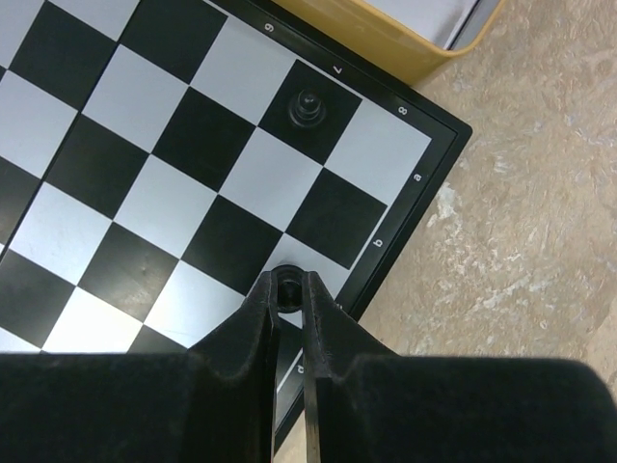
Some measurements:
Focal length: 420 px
lens-to-spot at (434, 165) distance:
176mm
depth reading for the board at (168, 207):
170mm
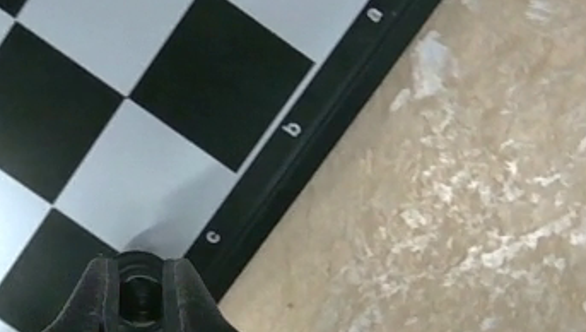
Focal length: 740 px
lens-to-spot at (144, 233) distance:
175mm
depth reading for the spot at (378, 170):
198mm
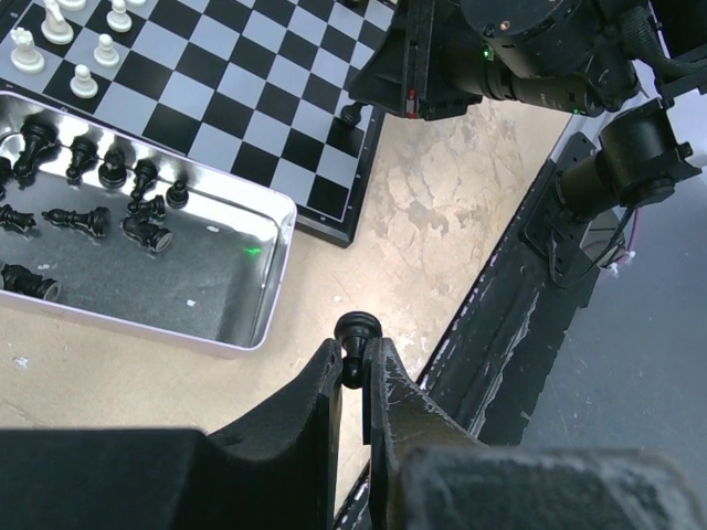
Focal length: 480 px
lens-to-silver metal tin at (200, 283) distance:
349mm
depth reading for the spot at (615, 236):
533mm
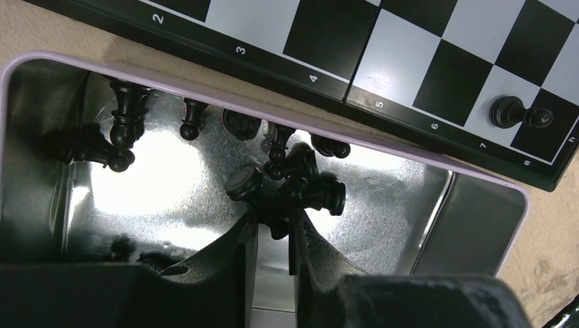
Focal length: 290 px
lens-to-spot at (442, 63) distance:
133mm
depth reading for the tin at (423, 205):
170mm
